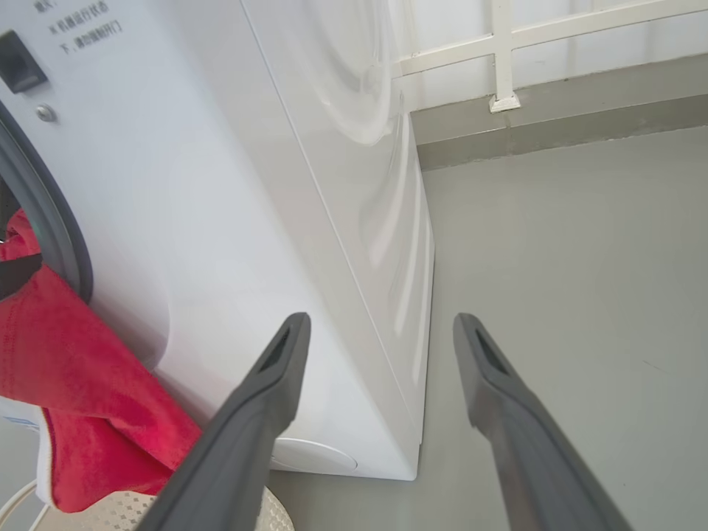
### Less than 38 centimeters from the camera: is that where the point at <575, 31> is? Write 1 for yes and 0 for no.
0

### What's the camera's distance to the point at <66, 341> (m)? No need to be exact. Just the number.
0.26

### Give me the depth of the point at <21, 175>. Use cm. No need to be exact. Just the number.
21

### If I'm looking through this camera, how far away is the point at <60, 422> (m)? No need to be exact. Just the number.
0.28

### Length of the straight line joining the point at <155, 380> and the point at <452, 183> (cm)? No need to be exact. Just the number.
81

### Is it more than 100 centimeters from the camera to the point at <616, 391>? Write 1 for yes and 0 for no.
0

